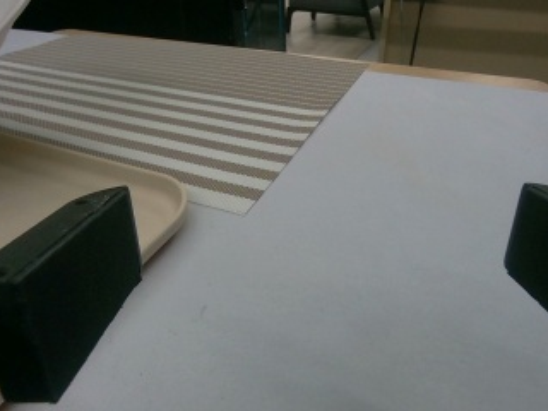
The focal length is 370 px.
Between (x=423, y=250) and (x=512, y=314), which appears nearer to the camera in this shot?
(x=512, y=314)

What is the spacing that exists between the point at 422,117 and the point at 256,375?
257 mm

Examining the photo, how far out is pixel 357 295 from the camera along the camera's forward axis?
0.545ft

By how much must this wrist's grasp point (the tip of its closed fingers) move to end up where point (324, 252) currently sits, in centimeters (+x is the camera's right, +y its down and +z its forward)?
(1.1, 1.8, 7.8)

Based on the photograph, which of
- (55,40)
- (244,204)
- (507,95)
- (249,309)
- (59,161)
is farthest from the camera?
(55,40)

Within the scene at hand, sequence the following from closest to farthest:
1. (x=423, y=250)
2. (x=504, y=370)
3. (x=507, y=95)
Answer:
(x=504, y=370), (x=423, y=250), (x=507, y=95)

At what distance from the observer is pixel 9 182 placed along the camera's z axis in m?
0.252

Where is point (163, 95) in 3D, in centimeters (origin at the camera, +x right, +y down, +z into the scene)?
(-10.8, -10.8, 37.1)

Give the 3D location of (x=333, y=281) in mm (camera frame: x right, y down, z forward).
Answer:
(28, 36, 174)

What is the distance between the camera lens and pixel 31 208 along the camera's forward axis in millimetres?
228

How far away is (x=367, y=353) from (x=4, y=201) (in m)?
0.229

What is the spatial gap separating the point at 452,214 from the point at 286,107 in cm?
18.5

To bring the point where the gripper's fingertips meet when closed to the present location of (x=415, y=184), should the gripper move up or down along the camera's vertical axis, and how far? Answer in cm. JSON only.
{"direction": "up", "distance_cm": 2.0}

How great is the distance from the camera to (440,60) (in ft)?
4.472

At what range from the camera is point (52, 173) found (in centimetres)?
25.8

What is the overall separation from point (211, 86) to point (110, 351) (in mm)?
296

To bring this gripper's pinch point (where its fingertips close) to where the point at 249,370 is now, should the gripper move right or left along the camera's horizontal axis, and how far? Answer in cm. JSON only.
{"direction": "left", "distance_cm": 2.5}

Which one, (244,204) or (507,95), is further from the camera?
(507,95)

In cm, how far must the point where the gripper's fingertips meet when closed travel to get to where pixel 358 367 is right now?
6.4

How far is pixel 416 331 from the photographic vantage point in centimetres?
14.9

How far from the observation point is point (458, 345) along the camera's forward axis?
143 mm

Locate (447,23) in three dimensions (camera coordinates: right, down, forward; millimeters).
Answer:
(624, -655, 1291)

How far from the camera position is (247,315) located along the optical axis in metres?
0.161

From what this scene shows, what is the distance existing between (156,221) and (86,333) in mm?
145

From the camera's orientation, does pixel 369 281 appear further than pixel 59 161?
No

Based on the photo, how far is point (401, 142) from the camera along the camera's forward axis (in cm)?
27.6

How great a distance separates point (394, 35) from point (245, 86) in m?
1.234
